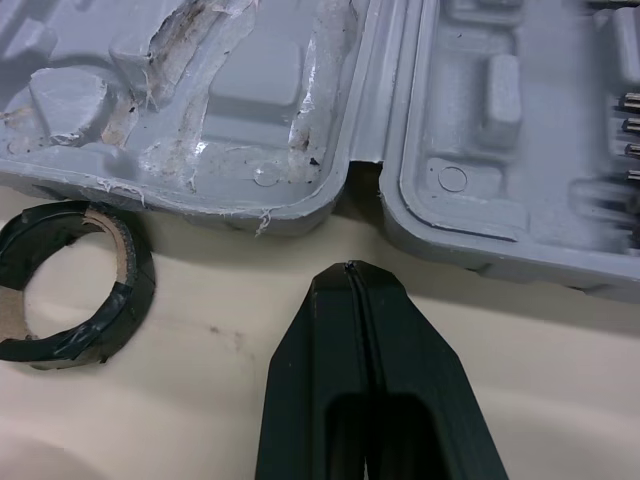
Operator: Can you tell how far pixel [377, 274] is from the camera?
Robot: 8.3 cm
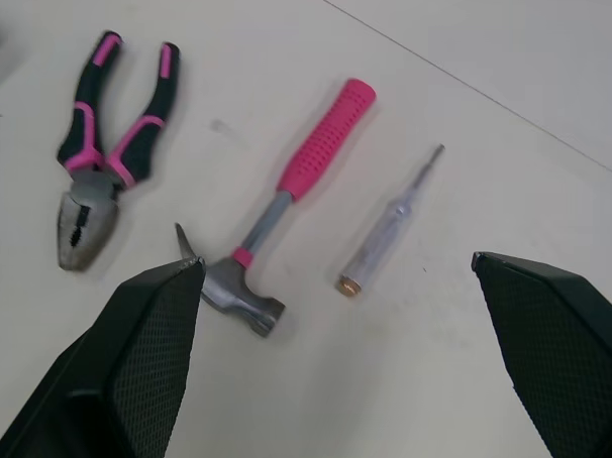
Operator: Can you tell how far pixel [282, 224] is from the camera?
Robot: 23.3 cm
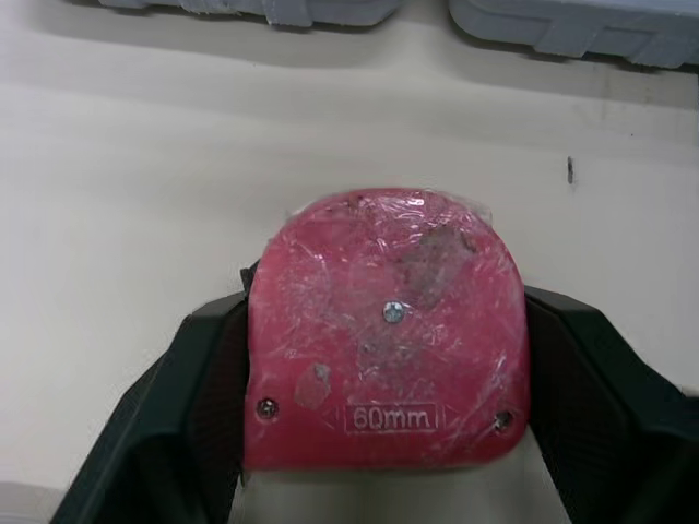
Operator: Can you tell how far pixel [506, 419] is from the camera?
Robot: 7.8 cm
